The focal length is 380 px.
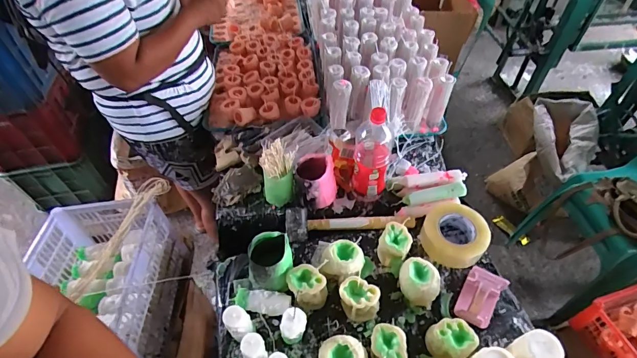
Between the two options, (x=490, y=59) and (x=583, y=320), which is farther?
(x=490, y=59)

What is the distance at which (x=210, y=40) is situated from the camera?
4.136ft

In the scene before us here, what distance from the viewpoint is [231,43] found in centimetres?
120.9

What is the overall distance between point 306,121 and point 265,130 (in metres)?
0.111

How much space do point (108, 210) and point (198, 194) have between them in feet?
0.792

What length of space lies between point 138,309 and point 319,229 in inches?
18.04

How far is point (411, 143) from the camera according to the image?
1.007m

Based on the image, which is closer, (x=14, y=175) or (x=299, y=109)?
(x=299, y=109)

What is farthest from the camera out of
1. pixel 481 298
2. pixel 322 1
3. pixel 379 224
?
pixel 322 1

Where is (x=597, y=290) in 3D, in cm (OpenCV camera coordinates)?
(84.5, 33.6, 113.9)

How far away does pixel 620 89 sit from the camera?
1.486 meters

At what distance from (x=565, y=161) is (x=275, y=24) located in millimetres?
1154

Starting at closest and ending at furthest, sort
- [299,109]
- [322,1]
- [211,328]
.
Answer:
1. [299,109]
2. [322,1]
3. [211,328]

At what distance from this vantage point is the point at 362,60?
108.4 centimetres

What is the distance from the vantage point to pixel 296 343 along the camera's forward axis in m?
0.701

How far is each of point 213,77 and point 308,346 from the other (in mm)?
759

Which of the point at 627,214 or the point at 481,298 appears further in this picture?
the point at 627,214

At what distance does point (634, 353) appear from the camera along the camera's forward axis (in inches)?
38.86

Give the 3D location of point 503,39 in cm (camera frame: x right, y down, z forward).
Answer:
(109.9, -82.9, 224.1)

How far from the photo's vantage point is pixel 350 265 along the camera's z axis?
71.3cm

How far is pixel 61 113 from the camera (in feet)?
4.508

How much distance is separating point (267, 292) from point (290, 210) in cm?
18.6

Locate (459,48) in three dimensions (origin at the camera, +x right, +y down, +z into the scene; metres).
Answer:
(0.597, -0.549, 1.591)
